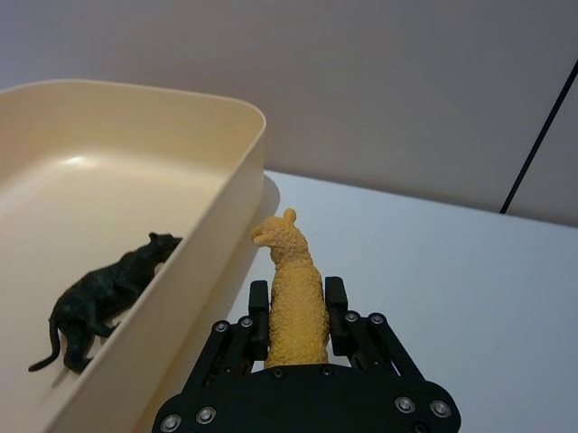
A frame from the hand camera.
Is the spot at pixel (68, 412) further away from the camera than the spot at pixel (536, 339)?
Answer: no
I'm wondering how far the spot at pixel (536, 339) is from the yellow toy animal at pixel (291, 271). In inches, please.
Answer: approx. 7.4 inches
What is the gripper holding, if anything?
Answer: A yellow toy animal
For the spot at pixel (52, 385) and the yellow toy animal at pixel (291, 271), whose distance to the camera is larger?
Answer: the spot at pixel (52, 385)
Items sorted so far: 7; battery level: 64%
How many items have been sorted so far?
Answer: 7 items have been sorted so far.
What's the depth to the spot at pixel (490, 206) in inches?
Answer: approx. 13.3 inches
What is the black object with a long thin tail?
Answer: It is a toy animal that looks like a big cat, such as a panther.
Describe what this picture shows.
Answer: A black gripper holds a yellow, woolly-textured toy animal above a white surface, next to a cream bin with a black toy animal lying in it.
